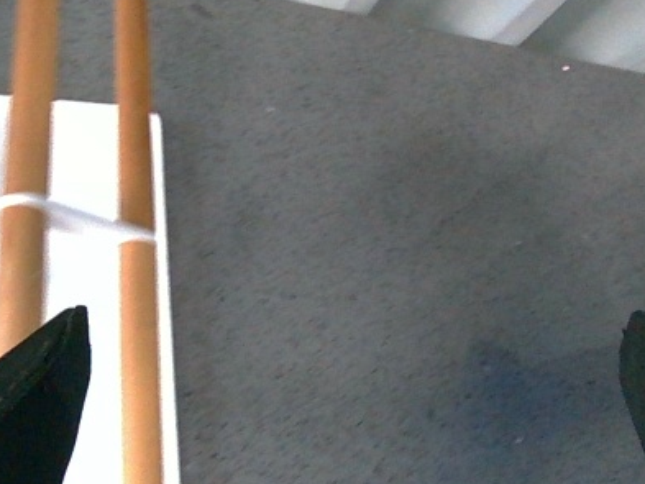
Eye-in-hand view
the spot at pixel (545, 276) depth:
47.7 cm
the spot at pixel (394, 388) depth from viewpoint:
39.0 cm
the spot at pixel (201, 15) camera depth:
44.8 cm
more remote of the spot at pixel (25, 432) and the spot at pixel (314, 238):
the spot at pixel (314, 238)
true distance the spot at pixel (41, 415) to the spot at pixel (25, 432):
0.4 cm
